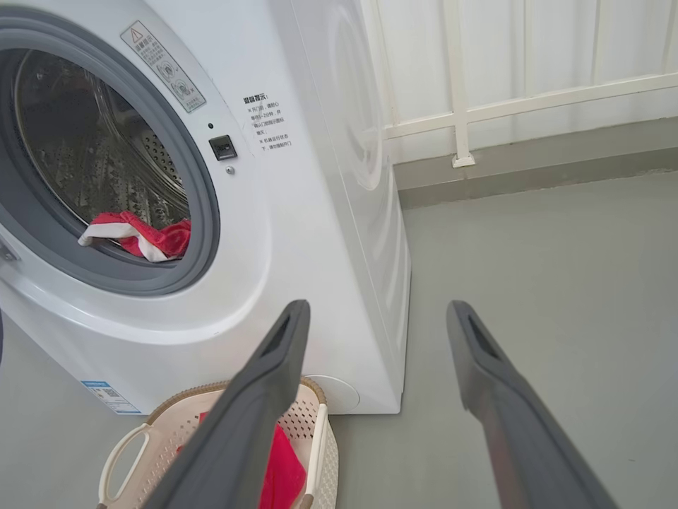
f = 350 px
Depth estimate for the surface at (271, 38), please. In millimeters, please. 268
Check whether the distance from the camera to the surface at (564, 238) is below 350 mm. Nope
What's the depth to the surface at (322, 88)? In millimeters, please. 337
For my depth test, please say which of the surface at (175, 385) and the surface at (265, 59) is the farther object. surface at (175, 385)
Give me the range from the camera to the surface at (159, 78). In millimeters, please. 319
What's the camera's distance to the surface at (654, 209)? In millimeters, please. 747
